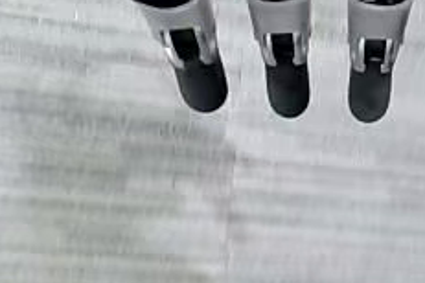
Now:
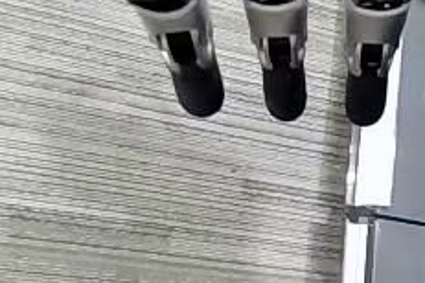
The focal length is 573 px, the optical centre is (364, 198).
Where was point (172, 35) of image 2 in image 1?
on the gripper
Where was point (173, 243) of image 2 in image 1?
out of view
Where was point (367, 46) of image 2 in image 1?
on the gripper
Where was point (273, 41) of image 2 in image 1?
on the gripper
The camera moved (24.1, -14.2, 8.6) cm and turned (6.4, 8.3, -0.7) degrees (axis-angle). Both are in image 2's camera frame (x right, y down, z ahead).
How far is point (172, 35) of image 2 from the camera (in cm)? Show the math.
Match in image 1: it moves with the camera, so can't triangulate
Estimated depth ≈ 14.8 cm
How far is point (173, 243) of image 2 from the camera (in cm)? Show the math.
Match in image 1: out of view, so can't triangulate
Estimated depth ≈ 63.8 cm
